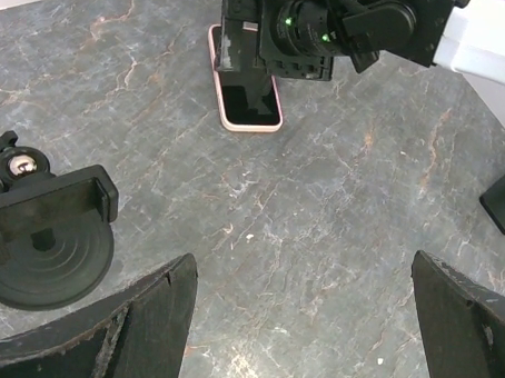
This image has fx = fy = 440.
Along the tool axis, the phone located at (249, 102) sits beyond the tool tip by 35.8 cm.
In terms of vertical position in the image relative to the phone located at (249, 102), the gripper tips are further down.
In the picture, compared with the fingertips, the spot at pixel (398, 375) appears lower.
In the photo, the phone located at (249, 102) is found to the left of the gripper.
